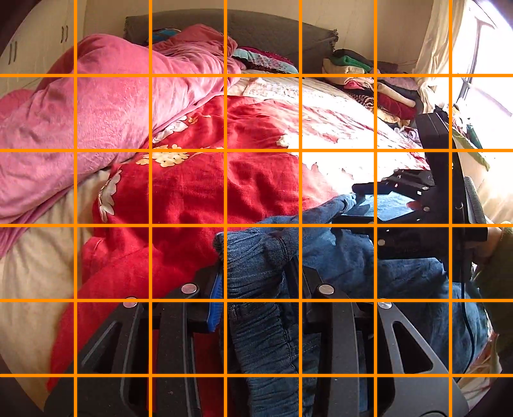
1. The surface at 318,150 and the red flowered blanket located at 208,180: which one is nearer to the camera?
red flowered blanket located at 208,180
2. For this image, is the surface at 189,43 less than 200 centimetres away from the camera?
yes
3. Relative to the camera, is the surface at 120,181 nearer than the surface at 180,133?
yes
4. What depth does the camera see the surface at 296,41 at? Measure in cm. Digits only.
138.3
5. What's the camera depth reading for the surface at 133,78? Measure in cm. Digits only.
19.4
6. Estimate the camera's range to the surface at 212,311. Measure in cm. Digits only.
7.0
